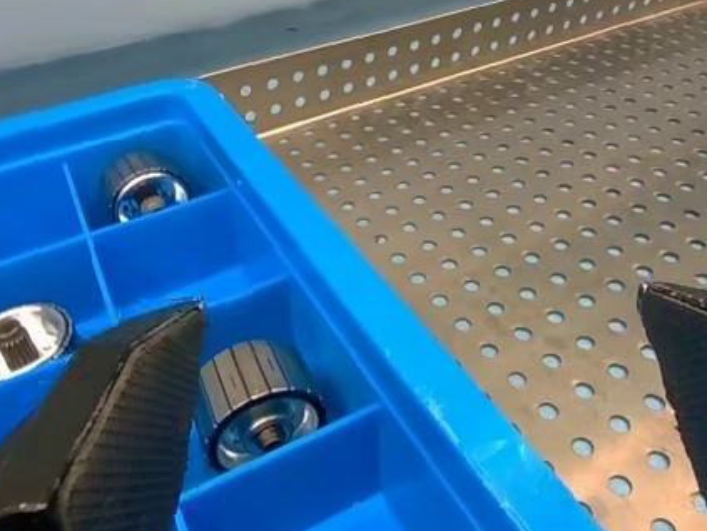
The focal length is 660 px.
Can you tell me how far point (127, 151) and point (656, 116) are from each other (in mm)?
284

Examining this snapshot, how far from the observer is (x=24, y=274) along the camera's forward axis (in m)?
0.213

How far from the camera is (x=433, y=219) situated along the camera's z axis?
0.989 feet

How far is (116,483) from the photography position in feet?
0.232

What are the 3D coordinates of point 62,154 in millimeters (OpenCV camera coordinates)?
(-113, -43, 254)

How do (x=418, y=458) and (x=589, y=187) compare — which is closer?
(x=418, y=458)

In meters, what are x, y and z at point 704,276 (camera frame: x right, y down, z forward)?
(0.144, 0.005, 0.266)

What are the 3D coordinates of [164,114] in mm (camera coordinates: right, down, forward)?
(-78, -62, 268)

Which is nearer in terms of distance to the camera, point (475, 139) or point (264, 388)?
point (264, 388)

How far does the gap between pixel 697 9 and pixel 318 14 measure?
288 millimetres

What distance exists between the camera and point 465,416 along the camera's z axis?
135 millimetres

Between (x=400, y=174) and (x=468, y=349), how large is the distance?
0.401ft

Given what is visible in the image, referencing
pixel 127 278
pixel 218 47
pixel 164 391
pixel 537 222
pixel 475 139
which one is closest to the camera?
pixel 164 391

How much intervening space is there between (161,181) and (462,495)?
17.5 cm

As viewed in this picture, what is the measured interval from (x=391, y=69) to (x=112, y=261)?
23.5 centimetres

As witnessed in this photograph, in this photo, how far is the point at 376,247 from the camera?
0.282 metres

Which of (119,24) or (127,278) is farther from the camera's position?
(119,24)

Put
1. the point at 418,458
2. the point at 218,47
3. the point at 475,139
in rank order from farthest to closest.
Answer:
the point at 218,47 > the point at 475,139 > the point at 418,458

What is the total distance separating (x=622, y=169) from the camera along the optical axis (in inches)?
12.80

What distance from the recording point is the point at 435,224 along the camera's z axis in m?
0.299

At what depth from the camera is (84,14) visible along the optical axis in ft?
1.436

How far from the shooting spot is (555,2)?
433 millimetres

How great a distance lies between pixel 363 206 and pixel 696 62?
10.36 inches
